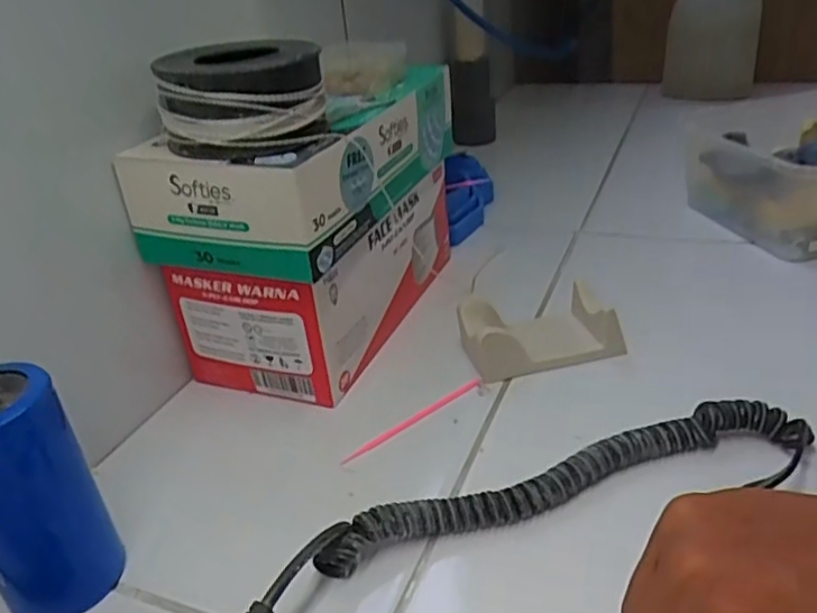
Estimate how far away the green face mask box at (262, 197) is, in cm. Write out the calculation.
Endpoints: (132, 234), (451, 147)
Actual size ≈ 20.4 cm
Apparent size = √((451 - 132)² + (234 - 147)²) = 331 px
Focal length ≈ 690 px
Depth = focal length × actual size / apparent size = 690 × 20.4 / 331 = 42.5 cm
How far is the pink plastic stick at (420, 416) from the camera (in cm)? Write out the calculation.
Endpoints: (341, 463), (480, 380)
Actual size ≈ 8.9 cm
Apparent size = √((480 - 341)² + (463 - 380)²) = 162 px
Depth = focal length × actual size / apparent size = 690 × 8.9 / 162 = 37.9 cm
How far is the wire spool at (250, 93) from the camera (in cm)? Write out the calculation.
Endpoints: (157, 100), (325, 100)
Actual size ≈ 8.4 cm
Apparent size = 325 - 157 = 168 px
Depth = focal length × actual size / apparent size = 690 × 8.4 / 168 = 34.5 cm
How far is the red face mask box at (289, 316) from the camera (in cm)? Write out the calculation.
Endpoints: (185, 354), (450, 256)
Actual size ≈ 19.3 cm
Apparent size = √((450 - 185)² + (354 - 256)²) = 283 px
Depth = focal length × actual size / apparent size = 690 × 19.3 / 283 = 47.1 cm
